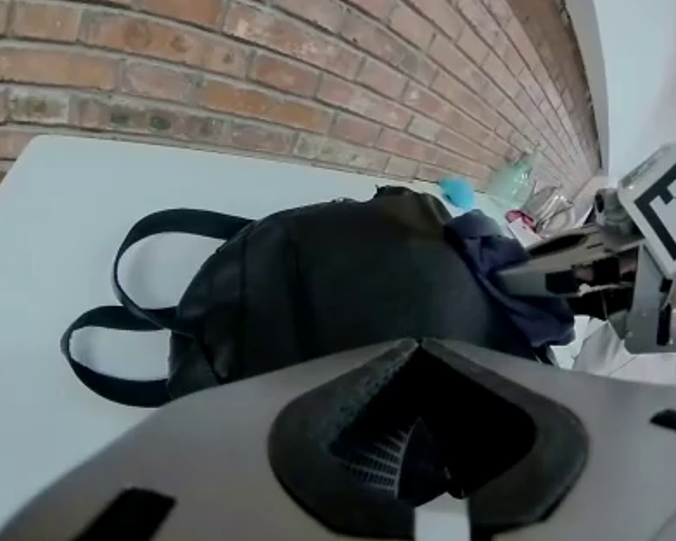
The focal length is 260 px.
Ranking the backpack at x=320, y=292 and pixel x=229, y=19 by distance from the camera, which comes out farther? Tell me briefly. -> I think pixel x=229, y=19.
the depth at the cloth at x=512, y=305 (centimetres)? Tell me briefly. -> About 19.7 cm from the camera.
how far between the cloth at x=512, y=305 and the backpack at x=320, y=292
(Unit: centimetres) Tell me briefly. -> It comes to 16.7 cm.
